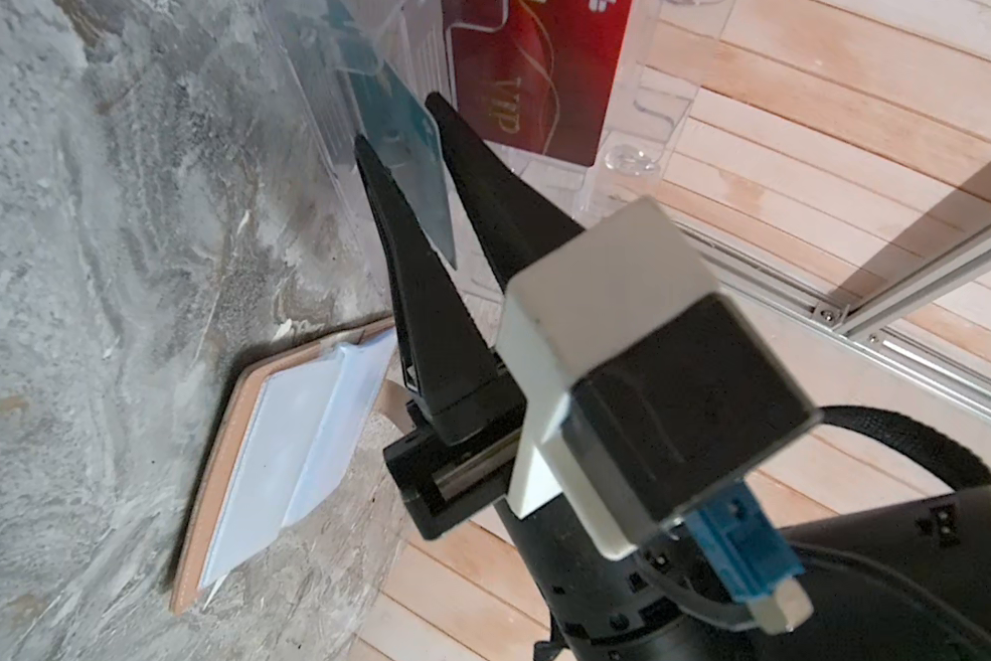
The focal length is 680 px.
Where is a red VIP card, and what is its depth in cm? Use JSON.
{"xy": [542, 62], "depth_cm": 20.5}
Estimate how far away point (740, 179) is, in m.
0.752
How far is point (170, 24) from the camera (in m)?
0.143
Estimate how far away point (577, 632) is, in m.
0.195
